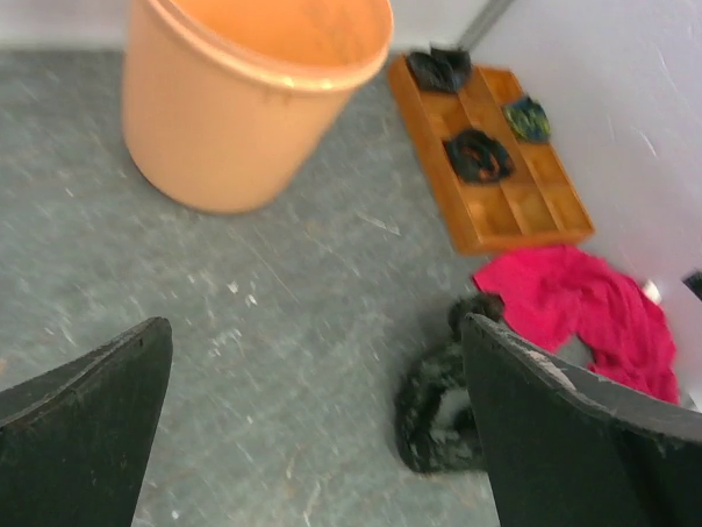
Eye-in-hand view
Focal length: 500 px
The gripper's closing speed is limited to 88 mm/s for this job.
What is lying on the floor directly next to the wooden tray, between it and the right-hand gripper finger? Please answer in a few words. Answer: A bright pink cloth
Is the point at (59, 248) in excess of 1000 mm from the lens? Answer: no
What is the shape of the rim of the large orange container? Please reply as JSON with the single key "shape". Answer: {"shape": "round"}
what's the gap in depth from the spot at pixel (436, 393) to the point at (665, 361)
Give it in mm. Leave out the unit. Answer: 209
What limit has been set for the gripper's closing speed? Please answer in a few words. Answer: 88 mm/s
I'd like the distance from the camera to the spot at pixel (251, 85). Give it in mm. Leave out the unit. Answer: 382
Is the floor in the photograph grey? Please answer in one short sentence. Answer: Yes, the floor is grey.
